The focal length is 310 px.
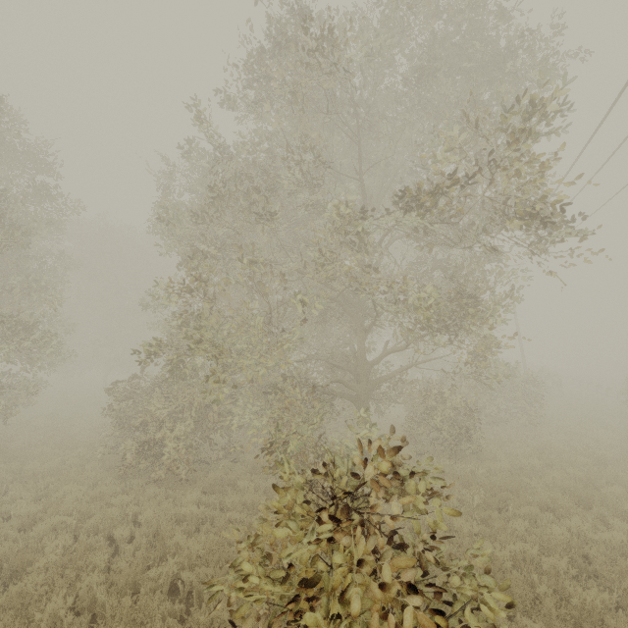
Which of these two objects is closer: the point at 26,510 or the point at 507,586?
the point at 507,586

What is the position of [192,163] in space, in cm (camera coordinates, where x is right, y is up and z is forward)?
(-483, 600, 1252)

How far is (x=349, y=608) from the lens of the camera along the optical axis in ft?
6.99

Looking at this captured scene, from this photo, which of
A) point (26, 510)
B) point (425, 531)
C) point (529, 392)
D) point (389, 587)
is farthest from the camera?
point (529, 392)

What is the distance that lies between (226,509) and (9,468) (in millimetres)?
8071

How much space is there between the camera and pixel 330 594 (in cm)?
271

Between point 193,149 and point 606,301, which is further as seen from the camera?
point 606,301

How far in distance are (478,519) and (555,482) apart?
358 cm

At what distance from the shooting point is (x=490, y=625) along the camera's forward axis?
8.25ft

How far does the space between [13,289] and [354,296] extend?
492 inches

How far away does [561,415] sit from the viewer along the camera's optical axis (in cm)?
1912

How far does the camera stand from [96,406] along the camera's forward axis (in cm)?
2053

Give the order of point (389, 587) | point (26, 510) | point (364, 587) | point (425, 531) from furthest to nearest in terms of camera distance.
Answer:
point (26, 510)
point (425, 531)
point (364, 587)
point (389, 587)

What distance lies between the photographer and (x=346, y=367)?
38.2 ft

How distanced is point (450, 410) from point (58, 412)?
21220 millimetres

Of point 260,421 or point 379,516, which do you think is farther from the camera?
point 260,421

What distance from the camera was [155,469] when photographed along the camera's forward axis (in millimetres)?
9727

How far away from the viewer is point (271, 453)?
23.0 feet

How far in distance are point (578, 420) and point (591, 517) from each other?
41.4 ft

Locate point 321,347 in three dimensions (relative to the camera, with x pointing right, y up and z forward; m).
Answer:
(0.31, -1.43, 13.23)

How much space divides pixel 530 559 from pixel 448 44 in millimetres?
13697

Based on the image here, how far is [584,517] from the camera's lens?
803cm
